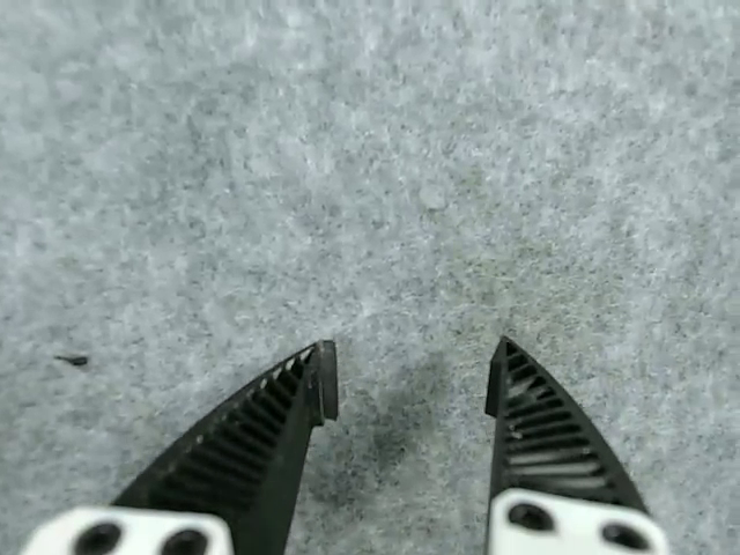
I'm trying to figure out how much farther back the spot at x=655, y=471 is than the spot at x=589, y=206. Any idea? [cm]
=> 2.4
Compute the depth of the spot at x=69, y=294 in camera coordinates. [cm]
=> 12.4
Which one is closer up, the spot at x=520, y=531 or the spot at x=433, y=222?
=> spot at x=520, y=531
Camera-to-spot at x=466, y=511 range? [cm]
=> 15.3
